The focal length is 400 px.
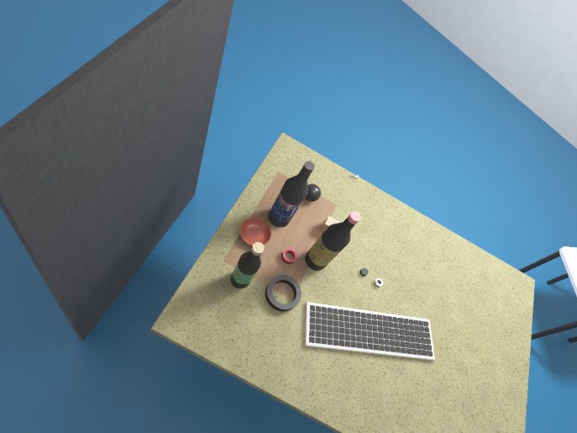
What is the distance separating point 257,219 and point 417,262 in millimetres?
605

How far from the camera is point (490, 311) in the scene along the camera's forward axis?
4.691ft

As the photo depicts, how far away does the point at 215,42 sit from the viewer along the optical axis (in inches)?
50.12

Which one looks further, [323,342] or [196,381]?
[196,381]

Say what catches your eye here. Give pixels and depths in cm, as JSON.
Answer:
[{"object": "bottle", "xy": [331, 242], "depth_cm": 114.0}, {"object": "keyboard", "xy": [367, 332], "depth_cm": 122.9}]

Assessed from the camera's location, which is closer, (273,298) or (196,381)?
(273,298)

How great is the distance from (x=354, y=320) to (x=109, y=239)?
2.742ft

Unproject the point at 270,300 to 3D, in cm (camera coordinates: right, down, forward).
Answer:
(-5.4, 24.7, 117.5)

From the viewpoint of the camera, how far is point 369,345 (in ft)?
3.960

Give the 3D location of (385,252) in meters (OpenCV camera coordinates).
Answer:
(0.343, 0.129, 1.415)

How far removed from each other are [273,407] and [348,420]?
2.527 ft

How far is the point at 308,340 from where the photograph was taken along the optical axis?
3.815 ft

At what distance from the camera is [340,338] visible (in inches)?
46.91

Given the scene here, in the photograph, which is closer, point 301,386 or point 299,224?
point 301,386

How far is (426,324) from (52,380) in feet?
4.707

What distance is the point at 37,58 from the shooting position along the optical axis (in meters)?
2.292

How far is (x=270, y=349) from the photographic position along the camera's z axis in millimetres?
1132

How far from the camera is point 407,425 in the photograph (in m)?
1.142
